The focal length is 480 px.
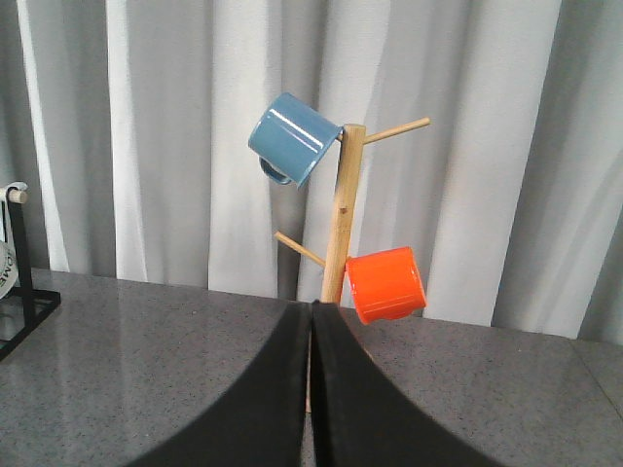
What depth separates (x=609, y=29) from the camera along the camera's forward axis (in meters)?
0.540

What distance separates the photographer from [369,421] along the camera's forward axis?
0.066 m

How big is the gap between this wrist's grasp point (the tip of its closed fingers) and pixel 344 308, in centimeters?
59.0

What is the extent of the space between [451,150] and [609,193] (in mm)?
196

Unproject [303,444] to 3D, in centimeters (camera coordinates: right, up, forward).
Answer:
(-0.1, -4.3, 9.4)

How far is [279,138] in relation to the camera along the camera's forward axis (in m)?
0.445

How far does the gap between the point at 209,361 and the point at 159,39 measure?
393 millimetres

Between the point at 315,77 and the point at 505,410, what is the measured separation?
456 mm

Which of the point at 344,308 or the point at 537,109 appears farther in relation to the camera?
the point at 344,308

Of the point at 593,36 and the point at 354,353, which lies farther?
the point at 593,36

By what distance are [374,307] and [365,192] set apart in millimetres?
188

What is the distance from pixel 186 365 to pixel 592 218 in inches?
20.69

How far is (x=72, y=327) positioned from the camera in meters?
0.594

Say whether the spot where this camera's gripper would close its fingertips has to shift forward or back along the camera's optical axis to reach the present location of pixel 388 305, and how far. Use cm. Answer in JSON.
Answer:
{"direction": "forward", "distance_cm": 37.0}

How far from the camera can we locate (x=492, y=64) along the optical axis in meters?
0.553

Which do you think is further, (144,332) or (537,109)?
(144,332)

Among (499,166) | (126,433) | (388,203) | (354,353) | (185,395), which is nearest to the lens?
(354,353)

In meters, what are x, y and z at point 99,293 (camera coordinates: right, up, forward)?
(-0.289, -0.098, 0.669)

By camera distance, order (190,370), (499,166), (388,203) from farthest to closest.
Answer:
1. (388,203)
2. (499,166)
3. (190,370)

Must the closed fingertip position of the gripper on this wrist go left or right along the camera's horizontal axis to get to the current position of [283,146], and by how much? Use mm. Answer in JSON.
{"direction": "left", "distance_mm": 26}

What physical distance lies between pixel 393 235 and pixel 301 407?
582 mm

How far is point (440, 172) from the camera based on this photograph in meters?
0.634

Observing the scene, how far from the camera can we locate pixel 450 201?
62.6 centimetres

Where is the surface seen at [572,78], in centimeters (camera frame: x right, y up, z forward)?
(31.2, 17.0, 57.1)

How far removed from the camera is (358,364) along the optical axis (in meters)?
0.085

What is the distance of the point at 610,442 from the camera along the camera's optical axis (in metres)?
0.506

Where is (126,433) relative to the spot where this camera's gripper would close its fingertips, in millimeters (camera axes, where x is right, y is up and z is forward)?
(-175, -167, 339)
